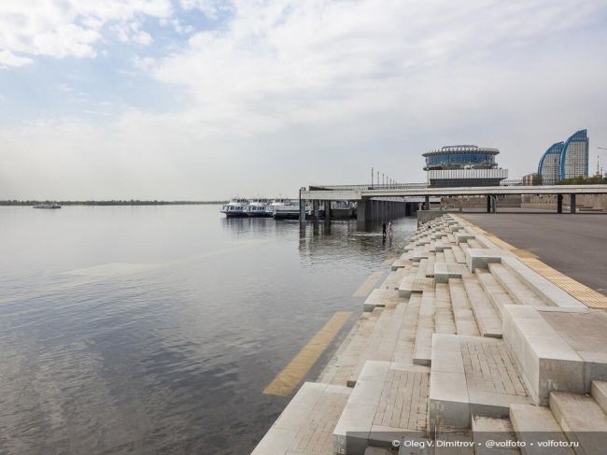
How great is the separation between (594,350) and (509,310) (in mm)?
1572

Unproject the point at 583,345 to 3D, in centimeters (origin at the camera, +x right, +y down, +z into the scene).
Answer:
(319, 134, 485)

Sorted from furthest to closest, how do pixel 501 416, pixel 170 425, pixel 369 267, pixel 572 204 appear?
pixel 572 204 > pixel 369 267 > pixel 170 425 > pixel 501 416

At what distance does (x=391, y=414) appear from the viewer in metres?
5.21

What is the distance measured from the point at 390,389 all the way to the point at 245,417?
3.88 m

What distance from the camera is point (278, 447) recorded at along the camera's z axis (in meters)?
5.63

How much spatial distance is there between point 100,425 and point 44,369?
3.95 metres

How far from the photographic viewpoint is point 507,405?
15.1 ft

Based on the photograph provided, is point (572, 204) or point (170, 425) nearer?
point (170, 425)

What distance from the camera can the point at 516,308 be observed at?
20.8ft

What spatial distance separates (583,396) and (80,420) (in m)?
8.63

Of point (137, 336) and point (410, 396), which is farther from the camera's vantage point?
point (137, 336)

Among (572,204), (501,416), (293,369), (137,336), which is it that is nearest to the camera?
(501,416)

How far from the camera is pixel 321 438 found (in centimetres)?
573

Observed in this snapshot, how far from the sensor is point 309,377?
405 inches

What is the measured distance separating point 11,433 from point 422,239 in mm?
27832

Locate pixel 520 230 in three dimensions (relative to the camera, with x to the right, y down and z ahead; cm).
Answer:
(1245, 16, 2439)

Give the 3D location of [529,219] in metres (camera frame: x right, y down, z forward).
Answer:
(21.25, -0.79, 39.91)

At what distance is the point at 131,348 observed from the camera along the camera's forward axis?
12.6m

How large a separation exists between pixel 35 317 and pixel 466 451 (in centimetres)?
1683

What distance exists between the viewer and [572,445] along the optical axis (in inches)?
148

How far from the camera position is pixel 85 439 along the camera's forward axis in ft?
25.6
